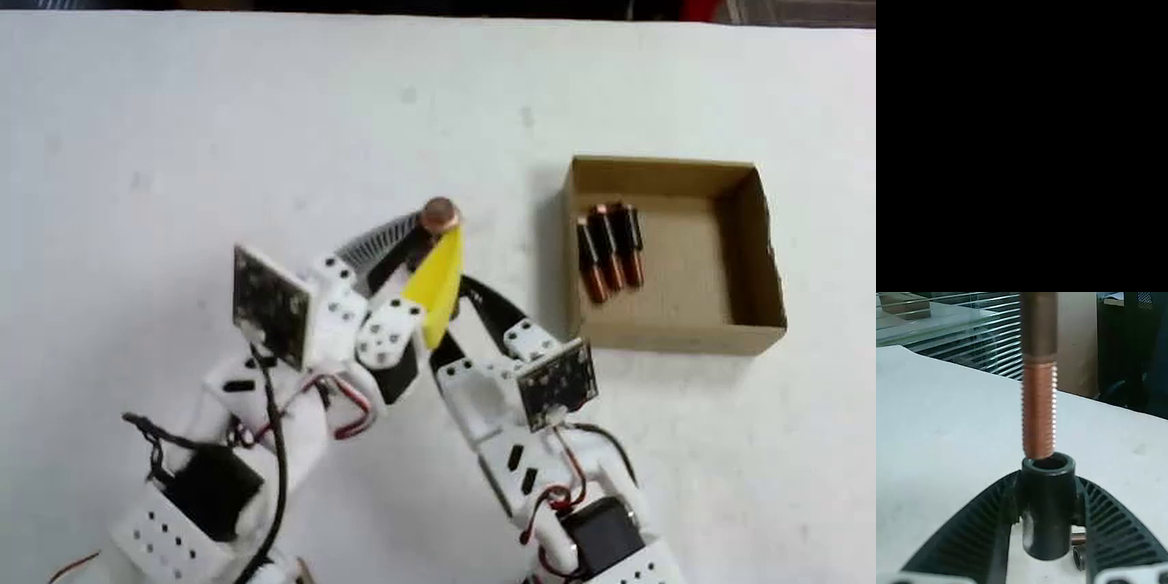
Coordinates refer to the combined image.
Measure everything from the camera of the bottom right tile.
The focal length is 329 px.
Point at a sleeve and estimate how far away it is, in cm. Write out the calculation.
Position in the image: (1048, 517)
Edges: (1016, 501), (1075, 510)
Size in the image = sqrt((1075 - 1016)**2 + (510 - 501)**2) = 60 px
True size ~ 2.2 cm
Depth = focal length * true size / size in the image = 329 * 2.2 / 60 = 12.1 cm
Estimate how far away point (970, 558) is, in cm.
8.5
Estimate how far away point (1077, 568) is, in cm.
24.7
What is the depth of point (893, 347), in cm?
67.7
